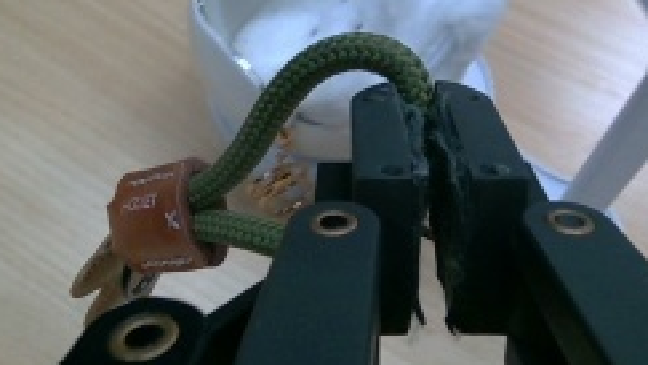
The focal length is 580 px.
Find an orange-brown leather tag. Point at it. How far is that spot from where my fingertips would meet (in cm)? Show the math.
Where the fingertips would meet: pixel (415, 145), depth ≈ 11.2 cm
Orange-brown leather tag: pixel (156, 243), depth ≈ 12.9 cm
Forward = object depth − fingertip depth = 12.9 − 11.2 = 1.7 cm
Right of the fingertips ≈ -5.6 cm
Down from the fingertips ≈ 2.3 cm
Distance = √(forward² + right² + down²) = √(1.7² + (-5.6)² + 2.3²) = 6.3 cm
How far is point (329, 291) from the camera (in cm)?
6.0
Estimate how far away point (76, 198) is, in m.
0.28
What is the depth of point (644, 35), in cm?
42.3
